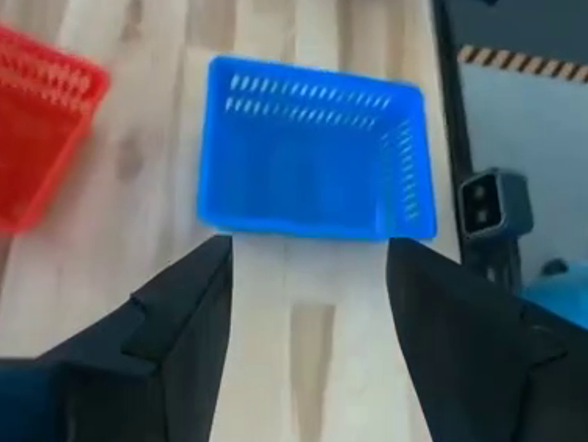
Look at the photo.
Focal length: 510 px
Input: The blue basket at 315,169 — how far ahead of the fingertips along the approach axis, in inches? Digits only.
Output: 10.7
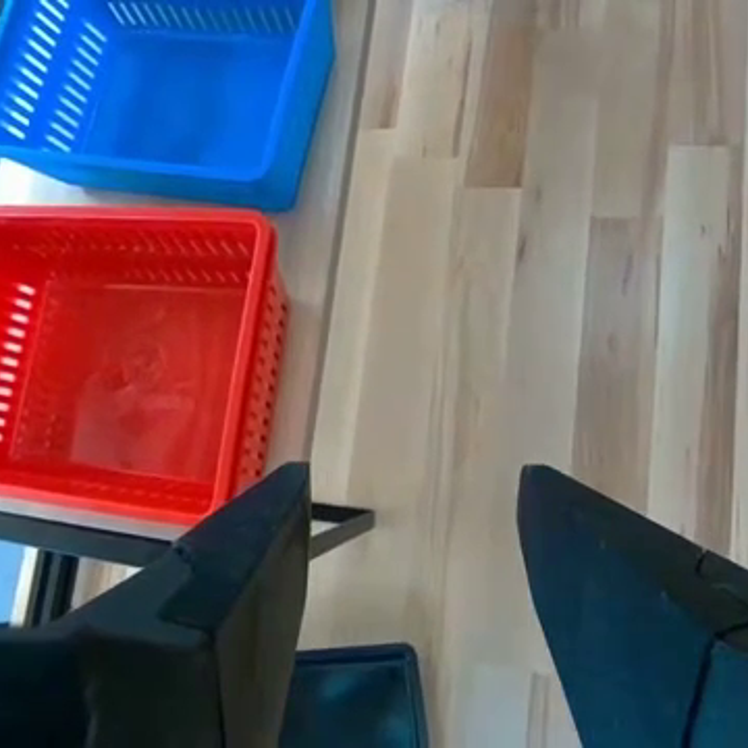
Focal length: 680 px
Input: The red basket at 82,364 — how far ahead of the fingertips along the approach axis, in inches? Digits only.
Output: 8.1
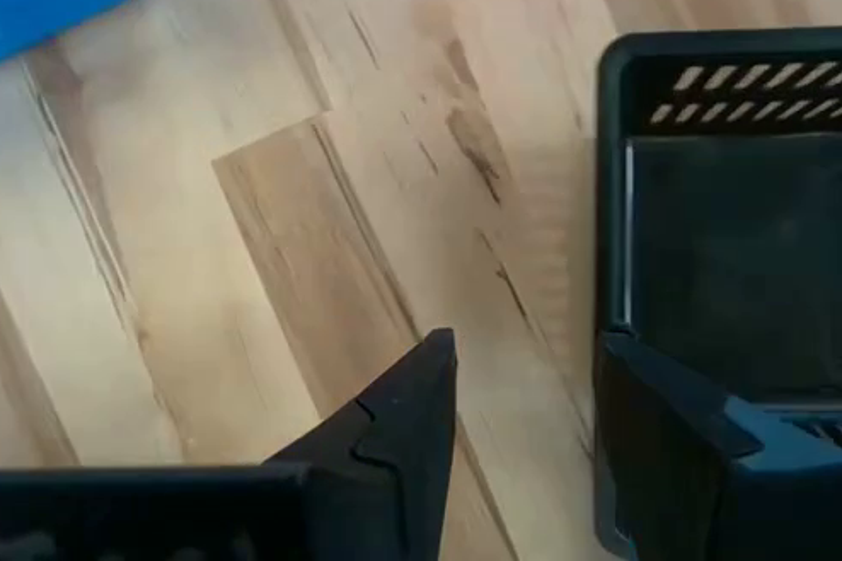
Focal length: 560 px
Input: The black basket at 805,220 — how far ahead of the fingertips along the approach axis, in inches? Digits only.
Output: 2.3
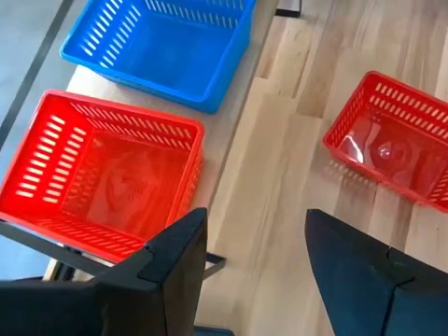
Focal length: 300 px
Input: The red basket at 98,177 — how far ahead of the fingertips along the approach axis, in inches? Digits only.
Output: 6.9
